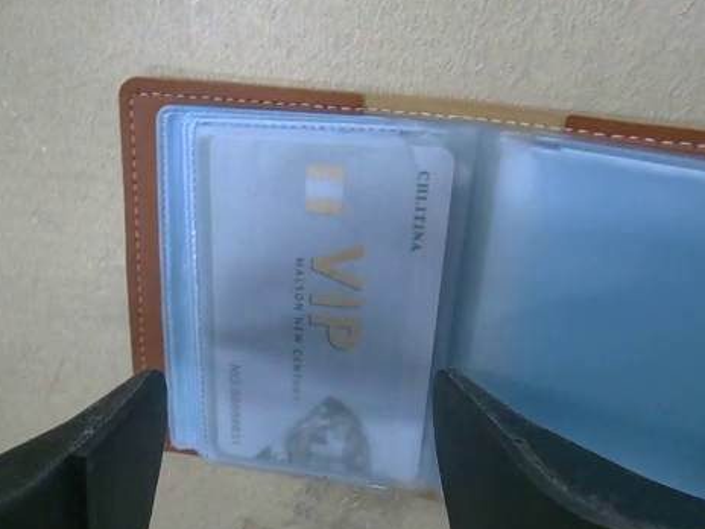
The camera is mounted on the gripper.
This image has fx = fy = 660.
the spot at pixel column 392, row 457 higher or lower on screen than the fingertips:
lower
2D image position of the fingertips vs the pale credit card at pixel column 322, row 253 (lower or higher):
lower
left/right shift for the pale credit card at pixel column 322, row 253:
0.6 centimetres to the right
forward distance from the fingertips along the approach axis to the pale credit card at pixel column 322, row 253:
2.6 centimetres
